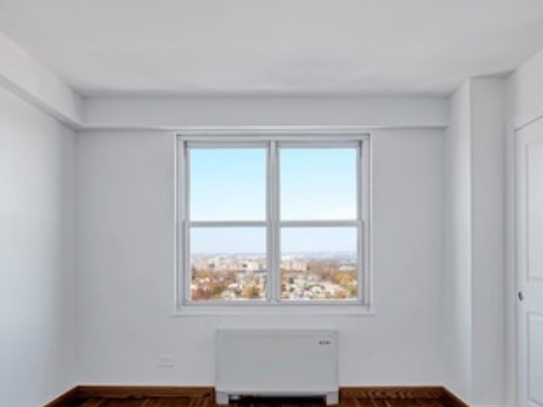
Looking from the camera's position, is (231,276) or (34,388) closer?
(34,388)

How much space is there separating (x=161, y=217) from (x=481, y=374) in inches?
117

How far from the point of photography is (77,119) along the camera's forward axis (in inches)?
207

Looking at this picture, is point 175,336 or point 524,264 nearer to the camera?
point 524,264

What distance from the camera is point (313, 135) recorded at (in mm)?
5704

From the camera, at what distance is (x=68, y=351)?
5323 millimetres

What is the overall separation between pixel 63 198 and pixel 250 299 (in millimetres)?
1869

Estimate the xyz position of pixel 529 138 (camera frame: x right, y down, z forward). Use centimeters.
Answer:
(181, -45, 437)

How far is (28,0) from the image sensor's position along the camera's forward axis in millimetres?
3347

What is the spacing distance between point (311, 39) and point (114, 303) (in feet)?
9.75

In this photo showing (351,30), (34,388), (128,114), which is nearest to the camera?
(351,30)

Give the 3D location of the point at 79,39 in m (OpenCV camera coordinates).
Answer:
(-1.20, -1.02, 3.94)

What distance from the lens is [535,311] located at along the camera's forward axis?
421 cm

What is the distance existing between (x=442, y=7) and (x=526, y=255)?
6.29ft

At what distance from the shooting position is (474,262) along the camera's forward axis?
186 inches

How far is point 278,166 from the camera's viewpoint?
574 centimetres

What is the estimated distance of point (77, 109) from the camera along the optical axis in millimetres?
5286

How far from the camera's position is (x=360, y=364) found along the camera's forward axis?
5.42m

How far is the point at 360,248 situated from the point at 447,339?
43.7 inches

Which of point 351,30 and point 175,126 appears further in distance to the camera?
point 175,126

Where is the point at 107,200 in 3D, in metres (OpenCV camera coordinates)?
(-1.47, -0.03, 5.57)

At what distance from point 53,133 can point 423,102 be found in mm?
3115

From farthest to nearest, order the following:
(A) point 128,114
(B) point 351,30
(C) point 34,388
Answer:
(A) point 128,114
(C) point 34,388
(B) point 351,30
